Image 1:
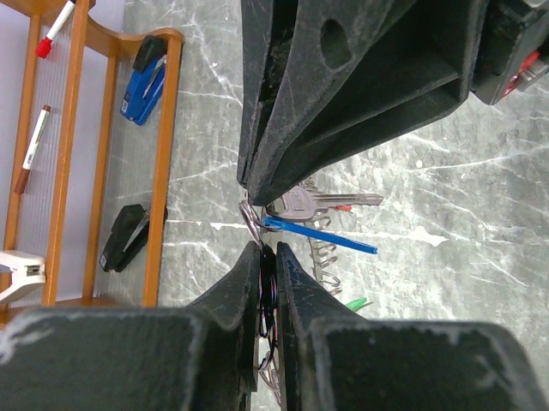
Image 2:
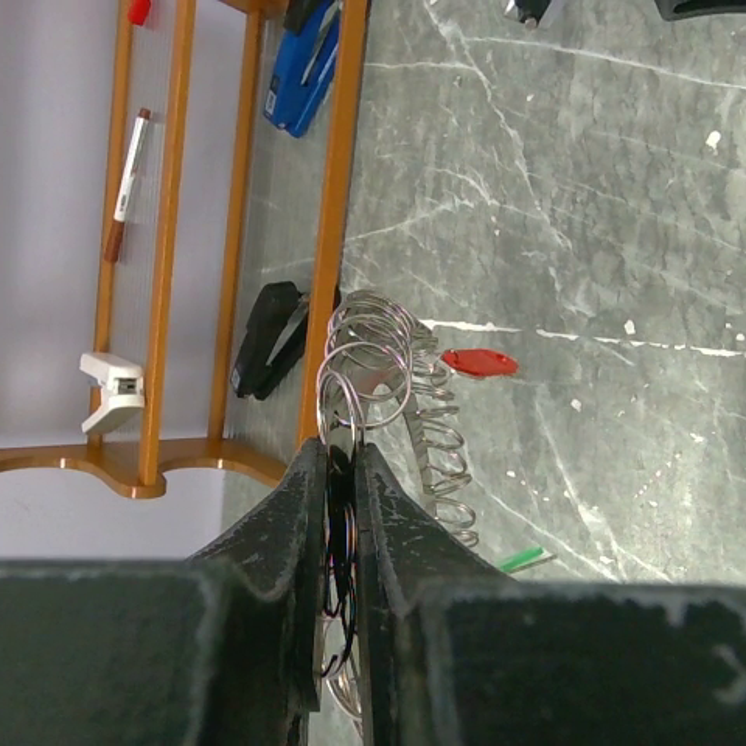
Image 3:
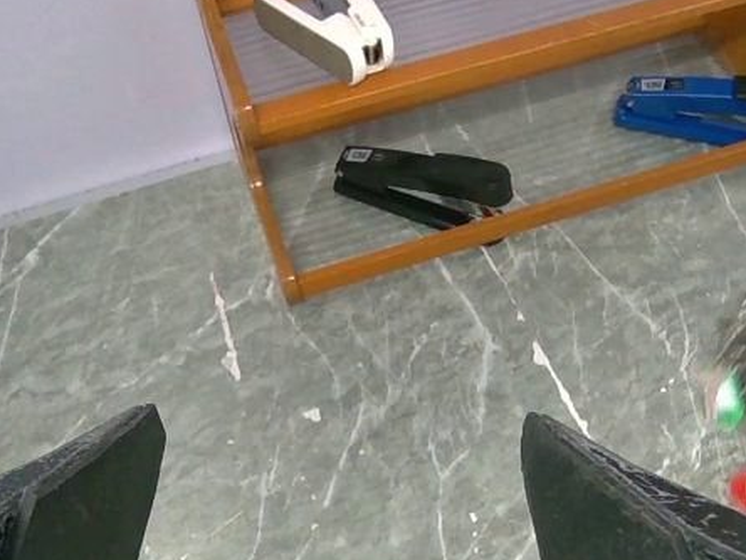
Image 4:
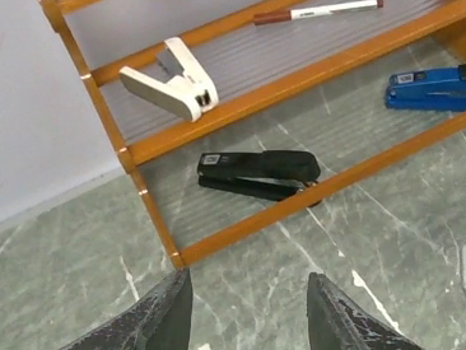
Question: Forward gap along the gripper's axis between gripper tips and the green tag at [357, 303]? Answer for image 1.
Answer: 9.0 cm

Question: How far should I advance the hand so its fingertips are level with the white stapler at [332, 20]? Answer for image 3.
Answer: 34.5 cm

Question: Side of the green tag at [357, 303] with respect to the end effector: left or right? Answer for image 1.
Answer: Right

